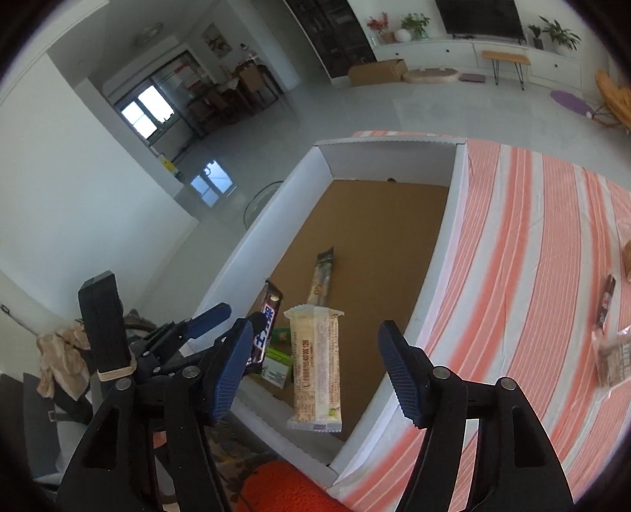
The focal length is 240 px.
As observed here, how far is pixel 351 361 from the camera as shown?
12.03 inches

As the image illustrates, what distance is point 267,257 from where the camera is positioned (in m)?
0.443

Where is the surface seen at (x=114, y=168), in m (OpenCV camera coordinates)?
(-1.429, -0.633, 1.218)

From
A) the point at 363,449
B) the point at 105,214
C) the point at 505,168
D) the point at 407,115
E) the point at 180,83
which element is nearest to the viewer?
the point at 363,449

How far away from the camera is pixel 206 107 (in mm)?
3749

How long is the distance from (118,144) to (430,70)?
2.888 metres

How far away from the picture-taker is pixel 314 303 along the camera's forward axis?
37.9 centimetres

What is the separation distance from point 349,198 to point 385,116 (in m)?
1.673

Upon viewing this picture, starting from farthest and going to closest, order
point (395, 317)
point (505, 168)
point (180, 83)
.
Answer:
point (180, 83) → point (505, 168) → point (395, 317)

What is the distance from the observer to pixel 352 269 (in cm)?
38.8

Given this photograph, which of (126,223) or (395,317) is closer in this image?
(395,317)

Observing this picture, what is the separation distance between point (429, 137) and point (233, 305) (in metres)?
0.440

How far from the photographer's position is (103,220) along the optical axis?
1261mm

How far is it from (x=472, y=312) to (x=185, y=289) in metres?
1.739

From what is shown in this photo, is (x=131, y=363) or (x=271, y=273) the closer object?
(x=131, y=363)

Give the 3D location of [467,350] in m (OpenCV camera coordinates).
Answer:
(0.190, 0.117, 0.245)

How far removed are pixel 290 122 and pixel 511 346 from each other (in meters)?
2.852

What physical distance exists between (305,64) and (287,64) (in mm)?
319

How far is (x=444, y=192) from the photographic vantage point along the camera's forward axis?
1.264 ft

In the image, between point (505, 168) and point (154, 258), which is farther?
point (154, 258)

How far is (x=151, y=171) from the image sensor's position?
7.916 feet

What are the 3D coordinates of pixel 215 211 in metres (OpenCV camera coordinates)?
(-0.876, -0.395, 1.998)

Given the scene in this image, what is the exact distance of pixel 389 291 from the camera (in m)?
0.339
